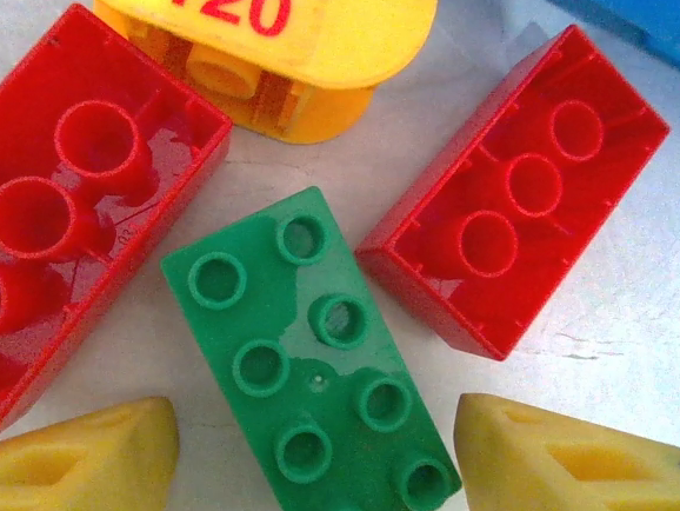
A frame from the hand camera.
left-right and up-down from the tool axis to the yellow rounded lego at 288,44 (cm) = 0.4 to the left, 6.9 up
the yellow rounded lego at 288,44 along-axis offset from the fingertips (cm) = 1.1
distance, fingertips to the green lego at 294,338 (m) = 0.023
